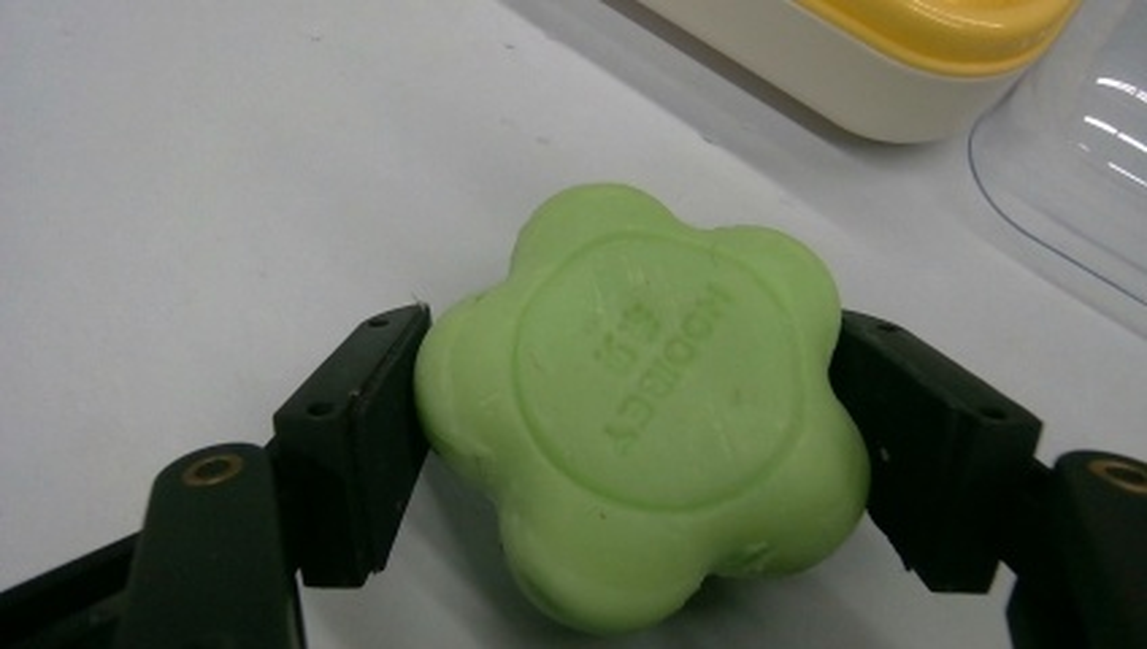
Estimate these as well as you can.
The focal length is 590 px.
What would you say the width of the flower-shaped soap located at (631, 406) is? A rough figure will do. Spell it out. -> Fifty-three millimetres.
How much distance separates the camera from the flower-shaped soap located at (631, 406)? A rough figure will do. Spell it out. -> Sixty-seven millimetres.
